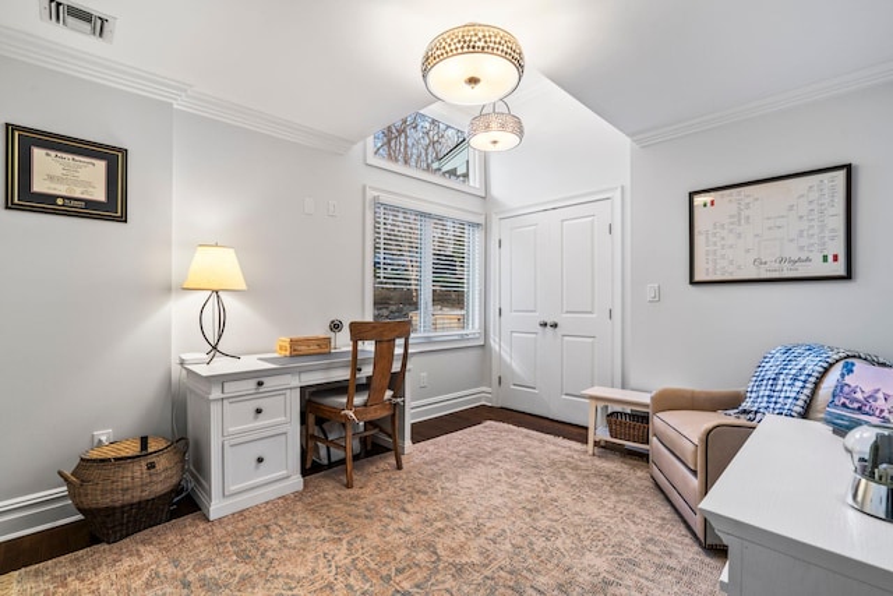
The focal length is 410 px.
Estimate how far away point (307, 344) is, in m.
2.791
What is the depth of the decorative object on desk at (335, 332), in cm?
316.1
